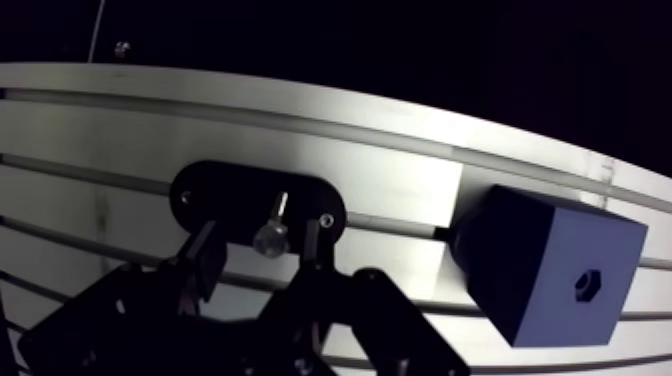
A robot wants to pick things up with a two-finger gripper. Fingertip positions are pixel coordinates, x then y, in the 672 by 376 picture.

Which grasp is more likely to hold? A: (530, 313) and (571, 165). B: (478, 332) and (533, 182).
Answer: B

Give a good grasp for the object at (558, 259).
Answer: [[494, 333], [534, 184]]

